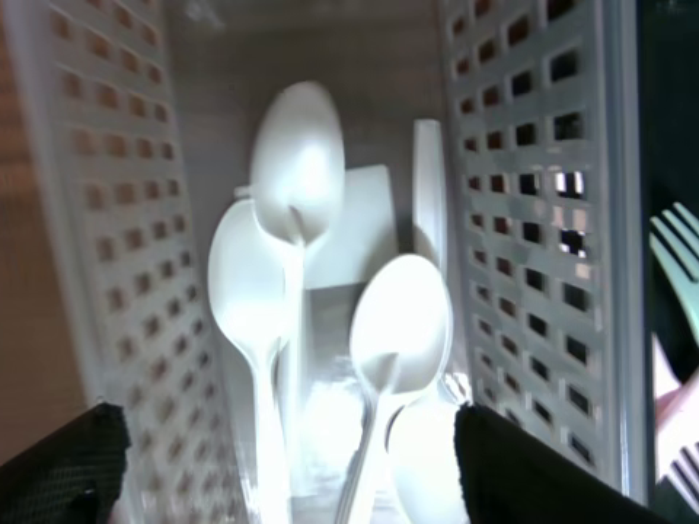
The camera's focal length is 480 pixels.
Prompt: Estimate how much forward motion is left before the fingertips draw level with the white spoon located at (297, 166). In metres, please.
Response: It's 0.11 metres.

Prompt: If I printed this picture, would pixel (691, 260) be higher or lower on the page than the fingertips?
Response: Pixel (691, 260) is higher in the picture.

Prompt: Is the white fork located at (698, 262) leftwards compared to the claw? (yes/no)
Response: no

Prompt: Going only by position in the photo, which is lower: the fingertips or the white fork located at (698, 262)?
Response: The fingertips are lower in the photo.

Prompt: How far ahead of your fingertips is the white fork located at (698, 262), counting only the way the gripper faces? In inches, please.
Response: 3 inches.

